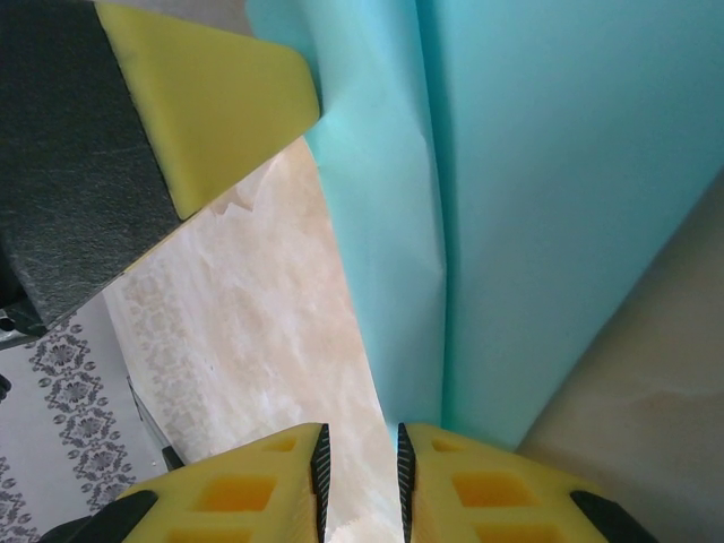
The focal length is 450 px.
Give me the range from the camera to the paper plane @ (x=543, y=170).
6 centimeters or so.

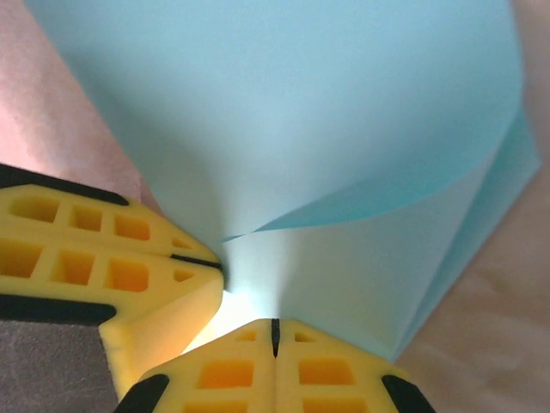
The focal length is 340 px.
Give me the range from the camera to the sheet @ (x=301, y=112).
7 centimeters or so.

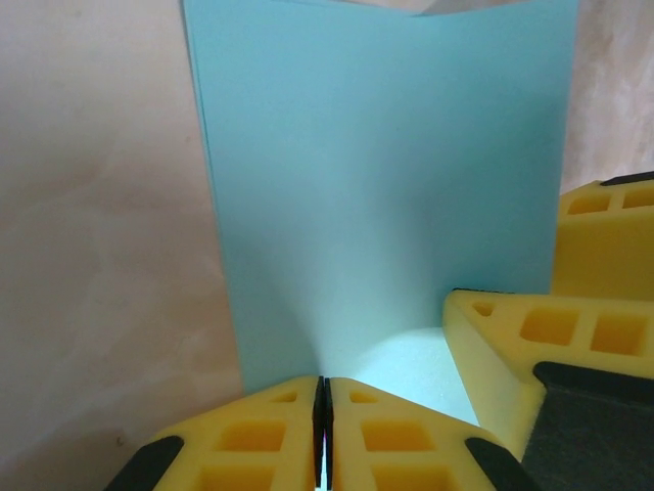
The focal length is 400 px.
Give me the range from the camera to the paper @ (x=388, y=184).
9 centimeters or so.

